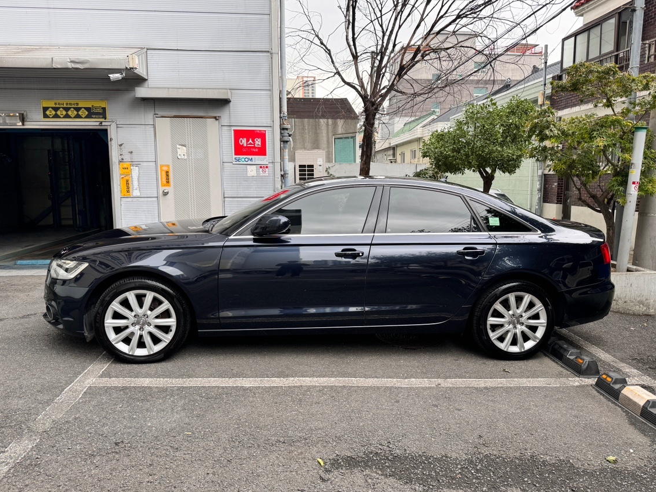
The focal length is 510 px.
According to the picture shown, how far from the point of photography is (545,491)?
269 cm

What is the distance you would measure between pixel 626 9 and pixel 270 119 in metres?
9.15

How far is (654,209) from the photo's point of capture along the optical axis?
6464mm

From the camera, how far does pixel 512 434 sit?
3254 millimetres

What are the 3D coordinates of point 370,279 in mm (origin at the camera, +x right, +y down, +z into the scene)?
(363, 283, 4366)

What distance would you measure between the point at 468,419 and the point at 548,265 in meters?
1.77

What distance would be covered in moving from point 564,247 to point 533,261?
1.08 feet

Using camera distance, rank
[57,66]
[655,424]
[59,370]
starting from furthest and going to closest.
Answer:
[57,66]
[59,370]
[655,424]

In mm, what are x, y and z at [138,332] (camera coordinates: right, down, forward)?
(-1584, 719, 4291)

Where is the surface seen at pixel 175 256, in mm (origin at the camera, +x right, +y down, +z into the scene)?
(-1274, 87, 4288)

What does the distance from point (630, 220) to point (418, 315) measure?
3.31 metres

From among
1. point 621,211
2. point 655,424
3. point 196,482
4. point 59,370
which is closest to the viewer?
point 196,482

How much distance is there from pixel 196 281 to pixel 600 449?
3.14m

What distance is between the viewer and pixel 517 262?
4.47 metres

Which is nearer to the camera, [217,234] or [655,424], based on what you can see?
[655,424]

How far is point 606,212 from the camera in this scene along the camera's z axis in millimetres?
6920

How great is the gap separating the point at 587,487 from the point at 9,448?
325 cm

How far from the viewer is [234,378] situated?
4.07 meters

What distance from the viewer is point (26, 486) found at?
265 centimetres

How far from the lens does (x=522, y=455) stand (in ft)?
9.88

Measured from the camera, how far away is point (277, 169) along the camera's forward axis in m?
10.0

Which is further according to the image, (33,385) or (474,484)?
(33,385)

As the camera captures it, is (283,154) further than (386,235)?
Yes
